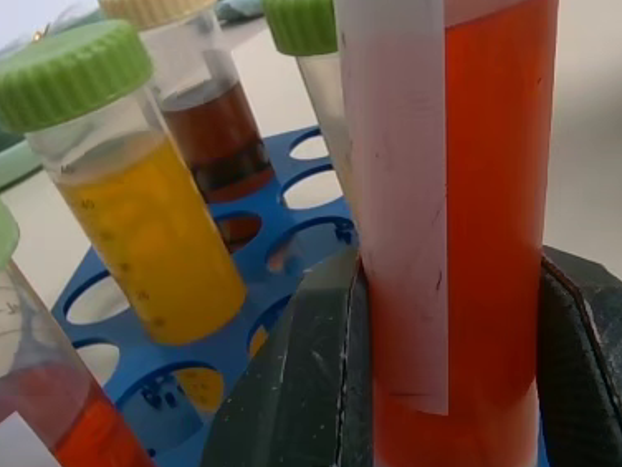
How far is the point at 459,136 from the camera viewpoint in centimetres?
7.0

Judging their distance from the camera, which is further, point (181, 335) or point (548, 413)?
point (181, 335)

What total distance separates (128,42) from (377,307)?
9.5 cm

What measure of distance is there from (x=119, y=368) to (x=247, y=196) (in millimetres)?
78

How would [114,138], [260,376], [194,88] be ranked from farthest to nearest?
1. [194,88]
2. [114,138]
3. [260,376]

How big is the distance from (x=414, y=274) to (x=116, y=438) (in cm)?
6.5

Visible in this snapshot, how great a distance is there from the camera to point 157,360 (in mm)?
177

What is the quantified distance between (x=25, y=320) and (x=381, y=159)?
0.06 metres

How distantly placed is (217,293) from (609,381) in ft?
0.42

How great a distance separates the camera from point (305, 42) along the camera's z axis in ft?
0.43

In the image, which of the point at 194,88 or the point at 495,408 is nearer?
the point at 495,408

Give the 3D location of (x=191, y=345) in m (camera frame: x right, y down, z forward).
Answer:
(-0.031, 0.030, 0.178)

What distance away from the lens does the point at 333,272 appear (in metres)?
0.09

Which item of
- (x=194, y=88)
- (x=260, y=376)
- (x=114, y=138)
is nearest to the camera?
(x=260, y=376)

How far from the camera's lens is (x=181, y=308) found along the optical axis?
17.5 cm

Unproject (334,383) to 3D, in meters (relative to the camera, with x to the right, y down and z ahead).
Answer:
(0.003, 0.015, 0.066)

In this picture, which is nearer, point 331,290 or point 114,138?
point 331,290

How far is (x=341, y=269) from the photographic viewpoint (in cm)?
8.7

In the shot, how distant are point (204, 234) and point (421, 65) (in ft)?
0.38

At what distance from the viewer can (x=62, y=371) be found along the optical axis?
0.348 ft

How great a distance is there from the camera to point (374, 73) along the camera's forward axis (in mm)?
71

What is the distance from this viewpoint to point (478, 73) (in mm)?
67

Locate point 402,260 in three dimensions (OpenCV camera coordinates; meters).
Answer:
(0.011, 0.003, 0.079)
